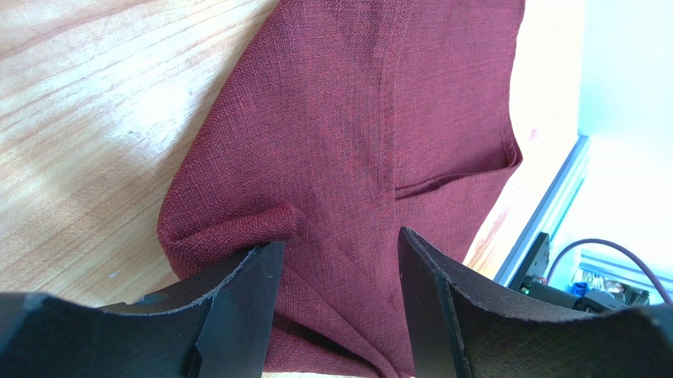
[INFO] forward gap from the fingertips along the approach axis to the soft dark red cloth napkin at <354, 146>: 2 inches
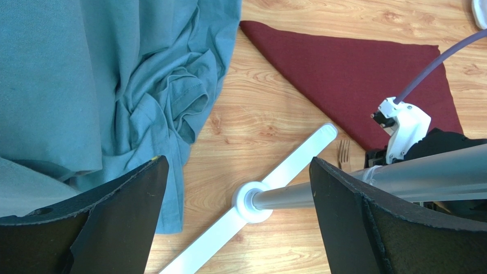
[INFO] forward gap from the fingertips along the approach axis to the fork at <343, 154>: 7 inches
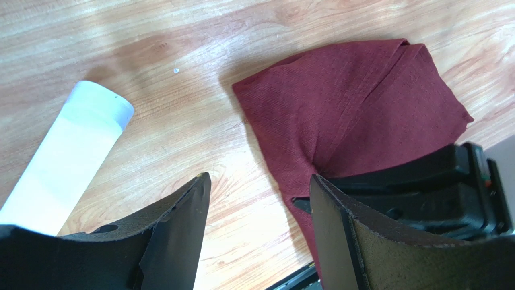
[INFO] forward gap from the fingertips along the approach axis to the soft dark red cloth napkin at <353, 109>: 4 inches
